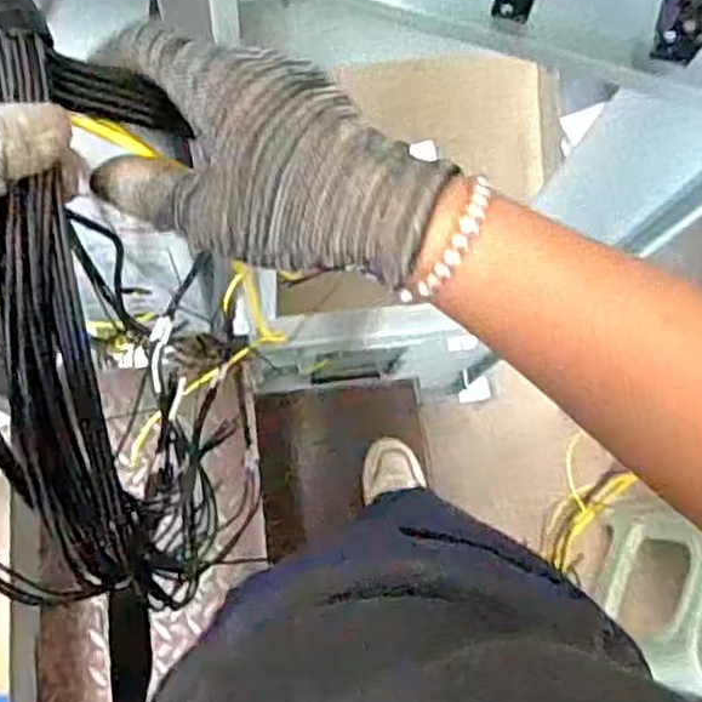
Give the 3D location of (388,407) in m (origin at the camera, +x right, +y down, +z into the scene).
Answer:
(0.060, 0.093, 1.441)

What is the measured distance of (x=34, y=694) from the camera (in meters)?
1.009

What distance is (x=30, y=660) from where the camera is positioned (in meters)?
1.018

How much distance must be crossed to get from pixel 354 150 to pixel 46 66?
11.0 centimetres

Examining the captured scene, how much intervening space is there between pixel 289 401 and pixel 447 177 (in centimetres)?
115.8

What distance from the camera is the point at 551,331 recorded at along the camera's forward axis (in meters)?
0.283

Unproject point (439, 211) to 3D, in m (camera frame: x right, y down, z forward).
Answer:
(0.029, -0.048, 0.269)

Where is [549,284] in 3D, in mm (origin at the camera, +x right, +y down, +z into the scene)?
(65, -24, 274)

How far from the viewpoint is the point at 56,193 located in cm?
25.9

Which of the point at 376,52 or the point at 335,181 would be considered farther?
the point at 376,52

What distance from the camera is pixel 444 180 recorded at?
0.273 m

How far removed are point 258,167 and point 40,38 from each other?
0.284 ft

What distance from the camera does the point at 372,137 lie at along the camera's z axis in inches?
11.10

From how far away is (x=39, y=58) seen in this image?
252 mm

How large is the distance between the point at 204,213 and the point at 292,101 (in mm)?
50

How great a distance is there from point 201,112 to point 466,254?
10.4 centimetres

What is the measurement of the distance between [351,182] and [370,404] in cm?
118.0

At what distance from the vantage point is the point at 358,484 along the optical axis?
143.1 cm

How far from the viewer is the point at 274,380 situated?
4.613ft

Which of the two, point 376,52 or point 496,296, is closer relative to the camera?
point 496,296
